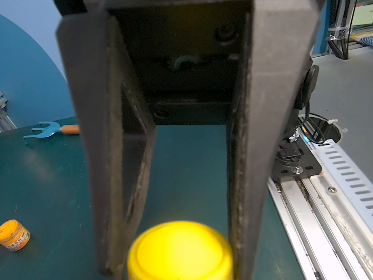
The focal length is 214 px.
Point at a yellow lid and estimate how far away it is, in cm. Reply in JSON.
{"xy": [180, 251], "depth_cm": 7.0}
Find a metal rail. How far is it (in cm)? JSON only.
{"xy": [341, 226], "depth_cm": 26.2}
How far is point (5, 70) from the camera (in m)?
0.570
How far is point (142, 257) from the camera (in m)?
0.069
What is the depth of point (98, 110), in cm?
6.9
